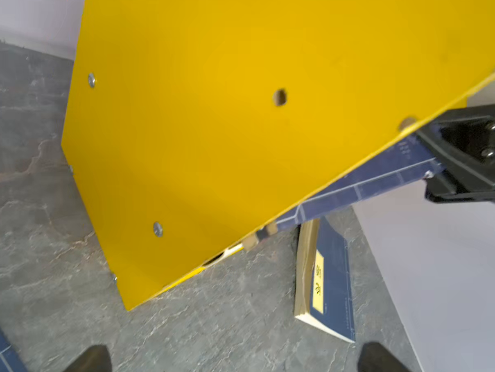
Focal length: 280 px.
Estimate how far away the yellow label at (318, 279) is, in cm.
43.4
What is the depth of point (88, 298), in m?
0.283
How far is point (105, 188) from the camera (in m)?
0.259
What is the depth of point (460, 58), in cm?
6.9
